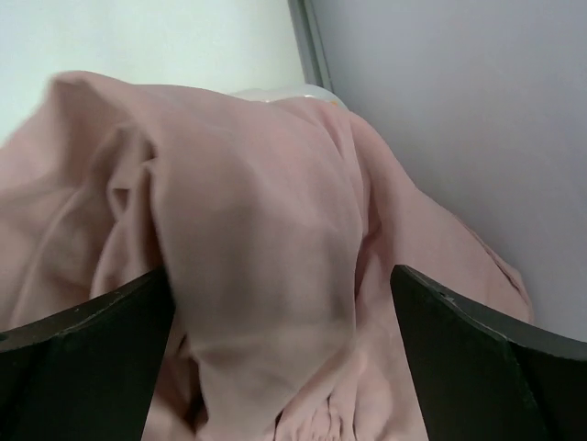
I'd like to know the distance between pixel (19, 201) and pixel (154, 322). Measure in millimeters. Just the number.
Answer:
63
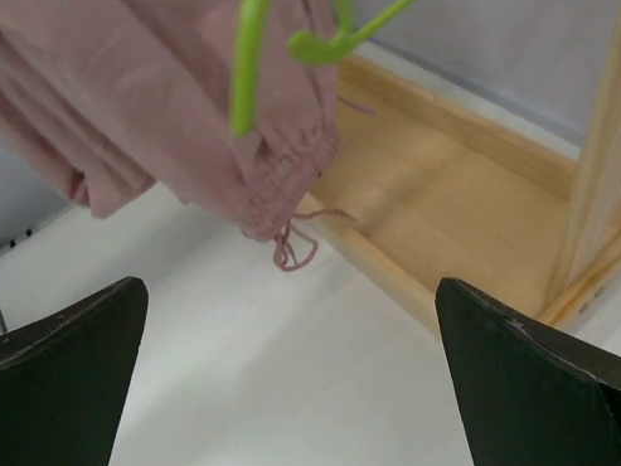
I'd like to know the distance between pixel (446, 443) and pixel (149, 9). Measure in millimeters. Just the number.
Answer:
433
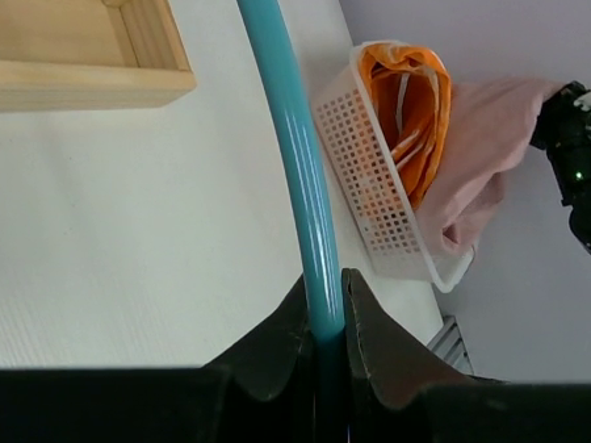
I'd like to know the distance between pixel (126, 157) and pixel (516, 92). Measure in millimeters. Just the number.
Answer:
464
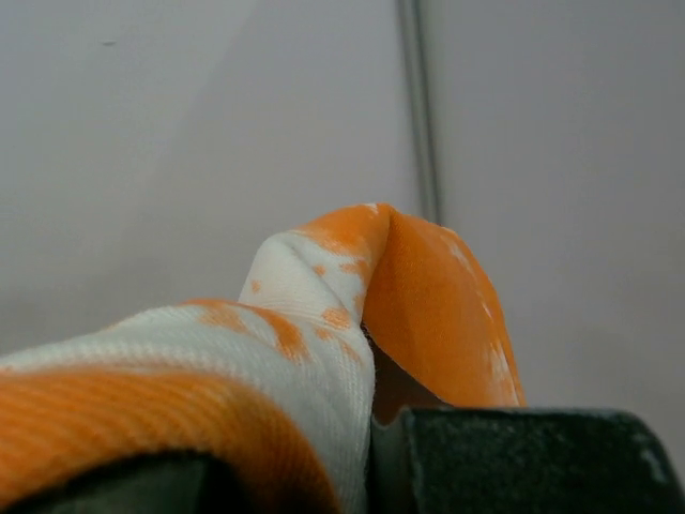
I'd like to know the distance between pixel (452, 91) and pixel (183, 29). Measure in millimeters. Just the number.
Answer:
353
